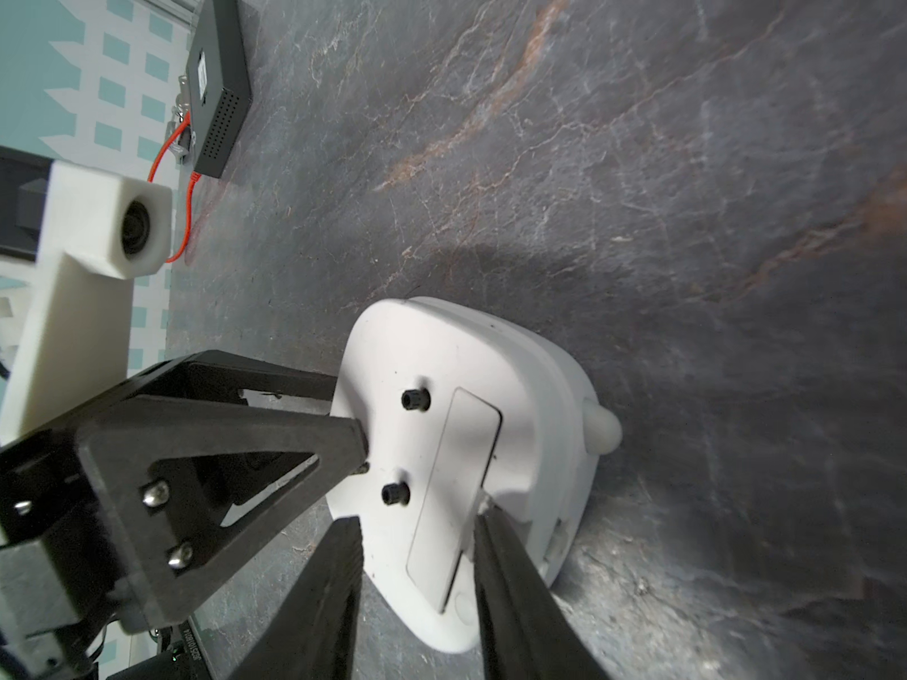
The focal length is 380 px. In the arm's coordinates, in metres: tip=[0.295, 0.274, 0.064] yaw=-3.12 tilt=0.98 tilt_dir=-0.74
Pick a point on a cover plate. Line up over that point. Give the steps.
Cover plate: at (454, 489)
Where the gripper would land: (461, 530)
Error right in the image ≈ -0.002 m
Error up in the image ≈ 0.010 m
Image right, in the arm's axes = (cos(yaw), sin(yaw)) = (cos(-3.12), sin(-3.12)) = (-1.000, -0.022)
Image up, in the arm's axes = (-sin(yaw), cos(yaw)) = (0.022, -1.000)
Move = error right × image right + error up × image up = -0.002 × (-1.000, -0.022) + 0.010 × (0.022, -1.000) = (0.002, -0.010) m
Target = tip + move = (0.295, 0.274) + (0.002, -0.010) = (0.297, 0.264) m
Distance to move = √(0.002² + (-0.010)²) = 0.010 m
Already lined up (within 0.02 m)? 0.010 < 0.02, so yes
